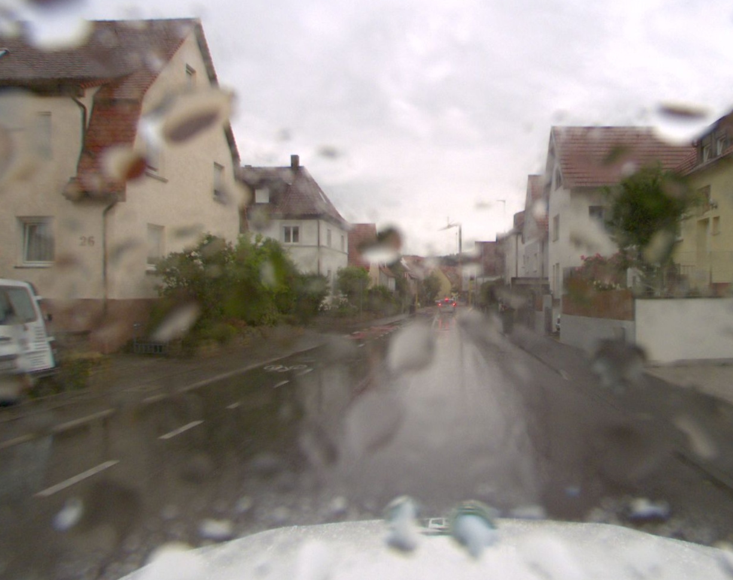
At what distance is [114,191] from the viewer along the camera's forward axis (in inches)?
628

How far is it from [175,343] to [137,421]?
2922 millimetres

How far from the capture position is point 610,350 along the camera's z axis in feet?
42.7

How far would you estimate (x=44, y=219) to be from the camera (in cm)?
1677

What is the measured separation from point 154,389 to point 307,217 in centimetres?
2883

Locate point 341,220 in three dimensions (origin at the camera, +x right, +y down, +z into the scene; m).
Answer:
(-1.64, -5.30, 45.78)

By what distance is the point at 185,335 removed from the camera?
1608 centimetres

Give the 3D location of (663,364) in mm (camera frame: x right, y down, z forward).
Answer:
(6104, 1505, 11186)

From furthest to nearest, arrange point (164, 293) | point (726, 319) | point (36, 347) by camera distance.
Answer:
point (164, 293)
point (726, 319)
point (36, 347)

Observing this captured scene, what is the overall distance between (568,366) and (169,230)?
515 inches

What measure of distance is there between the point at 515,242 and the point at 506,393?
48.9 metres

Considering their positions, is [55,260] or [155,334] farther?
[155,334]

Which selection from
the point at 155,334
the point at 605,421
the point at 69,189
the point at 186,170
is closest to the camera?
the point at 605,421

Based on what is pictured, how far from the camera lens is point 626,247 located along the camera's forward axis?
12291 millimetres

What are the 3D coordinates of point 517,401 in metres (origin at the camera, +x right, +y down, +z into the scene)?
(2.35, 1.70, 8.65)

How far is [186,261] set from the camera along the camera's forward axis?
663 inches

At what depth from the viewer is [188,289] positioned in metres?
17.4

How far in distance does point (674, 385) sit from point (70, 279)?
1488 centimetres

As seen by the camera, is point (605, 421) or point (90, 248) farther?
point (90, 248)

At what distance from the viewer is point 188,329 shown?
53.1 ft

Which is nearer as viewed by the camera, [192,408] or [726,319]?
[726,319]

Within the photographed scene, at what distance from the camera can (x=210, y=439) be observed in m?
16.5

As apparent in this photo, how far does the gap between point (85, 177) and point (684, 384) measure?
1520 centimetres
